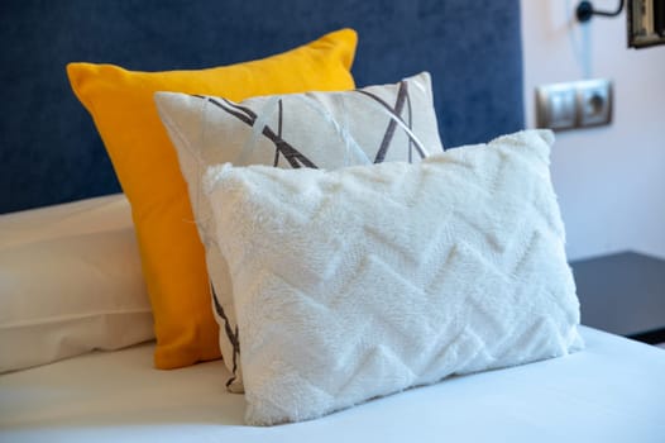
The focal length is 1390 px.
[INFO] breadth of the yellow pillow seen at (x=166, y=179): 0.44 m.
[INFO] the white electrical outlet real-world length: 0.15 m.
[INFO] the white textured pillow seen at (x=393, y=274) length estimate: 0.42 m.
